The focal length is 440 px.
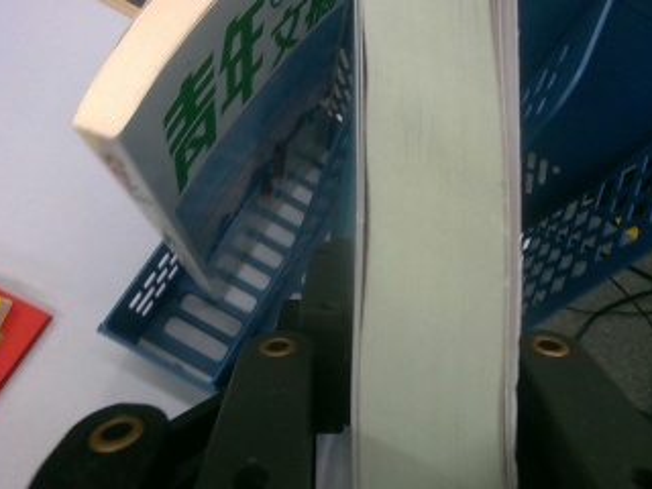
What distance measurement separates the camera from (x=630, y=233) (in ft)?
0.771

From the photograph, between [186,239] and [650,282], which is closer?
[186,239]

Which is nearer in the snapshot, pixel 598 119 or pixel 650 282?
pixel 598 119

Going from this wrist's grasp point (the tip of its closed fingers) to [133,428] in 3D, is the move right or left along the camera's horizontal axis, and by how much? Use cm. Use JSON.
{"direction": "left", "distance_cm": 4.0}

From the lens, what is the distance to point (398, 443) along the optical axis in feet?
0.214

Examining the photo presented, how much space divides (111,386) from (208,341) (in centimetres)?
8.4

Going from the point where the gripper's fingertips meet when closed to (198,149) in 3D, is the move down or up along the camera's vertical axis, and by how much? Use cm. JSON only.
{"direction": "up", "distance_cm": 5.3}

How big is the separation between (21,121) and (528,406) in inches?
19.57

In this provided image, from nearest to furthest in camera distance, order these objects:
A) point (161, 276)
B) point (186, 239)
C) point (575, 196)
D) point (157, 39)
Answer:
point (157, 39) → point (186, 239) → point (575, 196) → point (161, 276)

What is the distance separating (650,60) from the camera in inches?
9.05

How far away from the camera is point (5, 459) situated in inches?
13.67

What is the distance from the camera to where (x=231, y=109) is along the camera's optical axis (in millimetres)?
232

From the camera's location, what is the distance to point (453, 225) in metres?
0.068

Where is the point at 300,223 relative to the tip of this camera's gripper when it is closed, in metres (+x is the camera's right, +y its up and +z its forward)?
(-0.038, 0.027, 0.314)

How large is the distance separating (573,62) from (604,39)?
0.229 feet

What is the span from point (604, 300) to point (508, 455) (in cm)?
128.8

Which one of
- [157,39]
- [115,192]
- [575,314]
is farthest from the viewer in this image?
[575,314]

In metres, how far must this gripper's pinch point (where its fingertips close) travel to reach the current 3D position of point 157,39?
0.123

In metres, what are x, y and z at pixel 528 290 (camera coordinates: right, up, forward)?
(0.146, -0.033, 0.311)

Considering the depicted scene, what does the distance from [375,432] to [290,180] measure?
34.9cm

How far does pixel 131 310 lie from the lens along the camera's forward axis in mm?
330

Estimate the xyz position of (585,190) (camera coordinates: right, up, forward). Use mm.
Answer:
(186, 39, 307)

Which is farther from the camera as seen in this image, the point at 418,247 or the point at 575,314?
the point at 575,314

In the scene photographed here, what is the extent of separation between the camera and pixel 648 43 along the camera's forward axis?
0.737 ft

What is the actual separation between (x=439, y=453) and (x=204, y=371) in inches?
13.60

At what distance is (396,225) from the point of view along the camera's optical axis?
69mm

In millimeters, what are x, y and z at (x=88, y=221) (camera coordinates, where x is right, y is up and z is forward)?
(-212, 21, 405)
